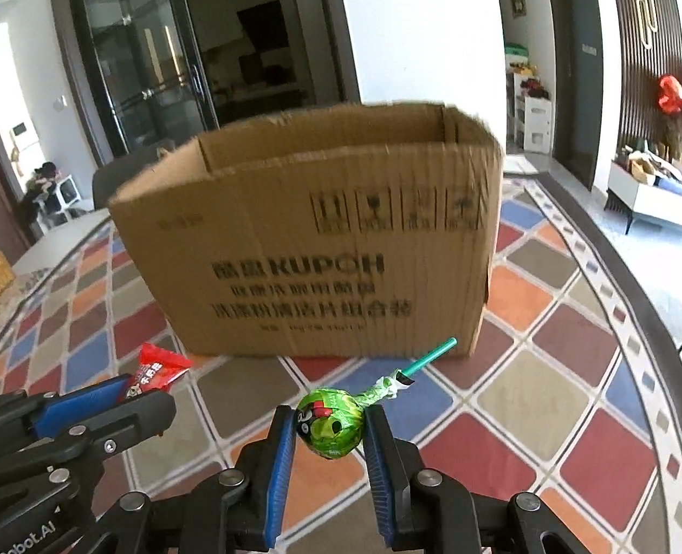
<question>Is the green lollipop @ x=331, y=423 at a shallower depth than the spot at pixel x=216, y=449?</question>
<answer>yes</answer>
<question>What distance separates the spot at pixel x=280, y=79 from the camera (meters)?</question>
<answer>3.040 m</answer>
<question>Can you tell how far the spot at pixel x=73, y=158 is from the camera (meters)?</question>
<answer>1.503 m</answer>
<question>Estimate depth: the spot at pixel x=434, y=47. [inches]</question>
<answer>41.0 in</answer>
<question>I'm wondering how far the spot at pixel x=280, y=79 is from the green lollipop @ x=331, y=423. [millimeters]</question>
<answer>3693 mm</answer>
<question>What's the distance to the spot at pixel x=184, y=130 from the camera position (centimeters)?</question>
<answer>152.3 cm</answer>
